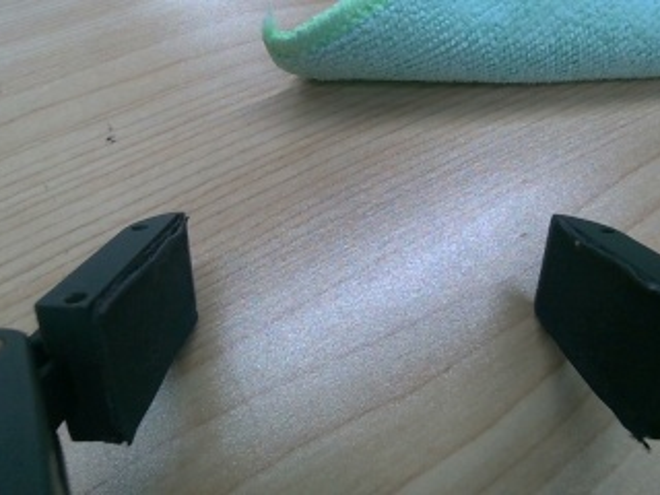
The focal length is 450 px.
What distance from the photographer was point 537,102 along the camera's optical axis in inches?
5.01

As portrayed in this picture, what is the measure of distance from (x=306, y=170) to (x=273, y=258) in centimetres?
2.6

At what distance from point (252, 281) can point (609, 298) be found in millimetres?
71

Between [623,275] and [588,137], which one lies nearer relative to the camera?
[623,275]

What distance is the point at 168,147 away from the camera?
12.0cm

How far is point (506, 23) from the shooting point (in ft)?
0.381

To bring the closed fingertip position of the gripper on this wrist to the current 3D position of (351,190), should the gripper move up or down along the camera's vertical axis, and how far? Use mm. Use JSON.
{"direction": "up", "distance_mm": 21}

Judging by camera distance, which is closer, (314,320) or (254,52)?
(314,320)

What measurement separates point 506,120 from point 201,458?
114 mm

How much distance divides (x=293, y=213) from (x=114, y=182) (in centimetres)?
4.7

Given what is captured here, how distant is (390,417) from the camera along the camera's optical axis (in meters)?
0.091

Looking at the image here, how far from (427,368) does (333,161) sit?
0.057 m

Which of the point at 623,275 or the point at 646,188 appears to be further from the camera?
the point at 646,188

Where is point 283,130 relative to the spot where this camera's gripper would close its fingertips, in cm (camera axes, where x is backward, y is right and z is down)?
(-1.0, -2.5, -3.8)

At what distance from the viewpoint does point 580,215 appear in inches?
4.39

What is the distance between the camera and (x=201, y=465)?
87mm

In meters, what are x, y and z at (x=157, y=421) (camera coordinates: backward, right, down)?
(-0.091, -0.035, 0.035)

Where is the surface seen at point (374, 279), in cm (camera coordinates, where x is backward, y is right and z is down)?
(-10.4, 1.0, 0.7)

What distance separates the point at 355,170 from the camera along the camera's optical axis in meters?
0.117

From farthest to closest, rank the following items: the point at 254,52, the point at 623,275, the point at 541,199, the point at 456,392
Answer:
the point at 254,52
the point at 541,199
the point at 456,392
the point at 623,275

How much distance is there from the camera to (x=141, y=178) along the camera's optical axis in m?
0.116

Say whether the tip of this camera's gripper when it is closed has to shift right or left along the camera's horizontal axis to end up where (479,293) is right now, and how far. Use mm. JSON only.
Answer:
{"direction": "right", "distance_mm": 22}

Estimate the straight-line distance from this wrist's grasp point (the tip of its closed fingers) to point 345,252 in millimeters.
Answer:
11

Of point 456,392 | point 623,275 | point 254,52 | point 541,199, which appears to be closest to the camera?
point 623,275

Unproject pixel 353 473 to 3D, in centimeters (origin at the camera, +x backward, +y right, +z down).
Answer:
(-8.7, 0.5, 4.4)

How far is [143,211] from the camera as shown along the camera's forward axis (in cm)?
11.1

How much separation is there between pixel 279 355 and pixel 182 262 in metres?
0.029
